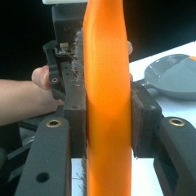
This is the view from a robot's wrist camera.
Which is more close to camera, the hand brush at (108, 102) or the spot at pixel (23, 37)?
the hand brush at (108, 102)
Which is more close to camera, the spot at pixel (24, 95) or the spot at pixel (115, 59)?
the spot at pixel (115, 59)
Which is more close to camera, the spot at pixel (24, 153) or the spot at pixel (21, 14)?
the spot at pixel (24, 153)
